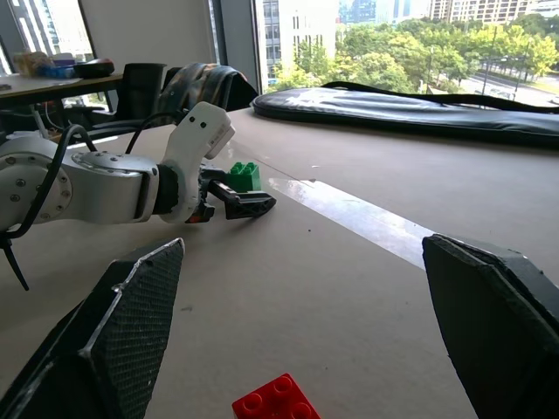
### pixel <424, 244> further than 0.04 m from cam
yep

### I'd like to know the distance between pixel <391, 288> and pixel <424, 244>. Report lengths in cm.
18.1 cm

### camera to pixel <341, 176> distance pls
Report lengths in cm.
Depth: 44.4 cm.

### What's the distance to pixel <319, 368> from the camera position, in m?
Pixel <319, 368> sits about 0.209 m away.

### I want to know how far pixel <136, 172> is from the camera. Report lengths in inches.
The camera is 11.5 in from pixel <136, 172>.

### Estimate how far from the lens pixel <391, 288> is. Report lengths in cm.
Its depth is about 26.2 cm.

